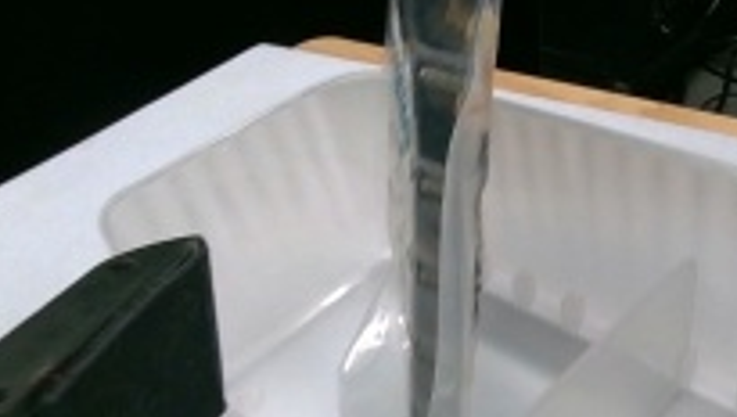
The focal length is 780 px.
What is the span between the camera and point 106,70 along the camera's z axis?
138.5 centimetres

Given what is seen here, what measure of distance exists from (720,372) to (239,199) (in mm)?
195

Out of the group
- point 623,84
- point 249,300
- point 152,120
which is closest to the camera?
point 249,300

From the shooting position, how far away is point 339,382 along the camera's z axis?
316mm

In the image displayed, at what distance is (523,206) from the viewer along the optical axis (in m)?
0.30

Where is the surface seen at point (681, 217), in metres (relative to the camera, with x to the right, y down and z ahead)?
(0.101, 0.003, 0.241)

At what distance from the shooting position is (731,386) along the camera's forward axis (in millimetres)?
249

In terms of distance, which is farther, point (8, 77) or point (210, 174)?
point (8, 77)

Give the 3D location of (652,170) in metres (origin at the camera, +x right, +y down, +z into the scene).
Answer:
(0.092, -0.012, 0.243)

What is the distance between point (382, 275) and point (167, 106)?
0.958ft

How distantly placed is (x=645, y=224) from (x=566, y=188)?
34 millimetres

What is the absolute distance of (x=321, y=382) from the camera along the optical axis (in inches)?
12.57

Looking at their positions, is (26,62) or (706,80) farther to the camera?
(706,80)

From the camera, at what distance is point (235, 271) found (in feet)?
1.09

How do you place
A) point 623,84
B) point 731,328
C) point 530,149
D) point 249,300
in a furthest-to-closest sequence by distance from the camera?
point 623,84 > point 249,300 > point 530,149 > point 731,328

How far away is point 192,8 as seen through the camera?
1.47 meters

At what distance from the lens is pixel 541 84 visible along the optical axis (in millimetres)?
505

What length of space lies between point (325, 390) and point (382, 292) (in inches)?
2.17

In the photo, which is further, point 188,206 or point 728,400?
point 188,206

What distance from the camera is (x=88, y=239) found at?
1.507 ft

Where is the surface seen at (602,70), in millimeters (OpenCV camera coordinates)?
(495, -294, 1615)

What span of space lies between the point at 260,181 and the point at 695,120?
0.25 meters

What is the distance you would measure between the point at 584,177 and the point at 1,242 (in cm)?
35.7
